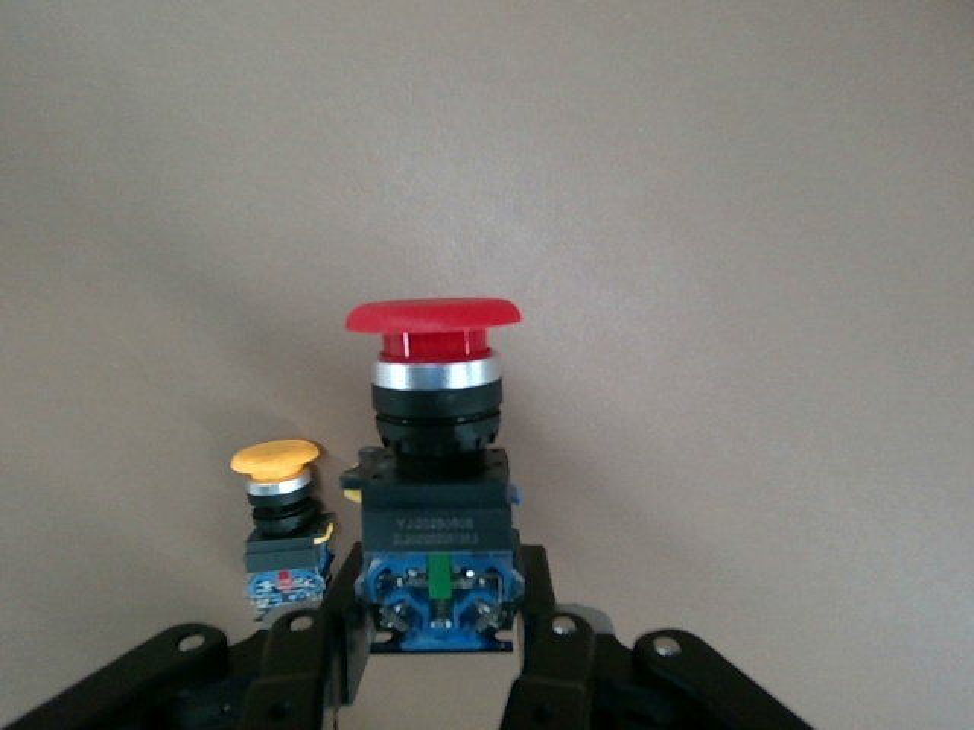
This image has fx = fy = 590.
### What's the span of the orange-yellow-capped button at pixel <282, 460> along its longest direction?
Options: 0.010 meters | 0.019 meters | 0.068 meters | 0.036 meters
0.036 meters

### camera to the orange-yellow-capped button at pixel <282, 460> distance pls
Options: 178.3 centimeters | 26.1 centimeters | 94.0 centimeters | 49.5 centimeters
26.1 centimeters

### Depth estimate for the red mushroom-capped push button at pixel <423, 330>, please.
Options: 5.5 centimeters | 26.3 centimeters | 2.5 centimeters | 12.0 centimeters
12.0 centimeters

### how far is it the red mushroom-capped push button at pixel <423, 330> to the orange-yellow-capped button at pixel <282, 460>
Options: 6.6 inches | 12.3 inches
6.6 inches

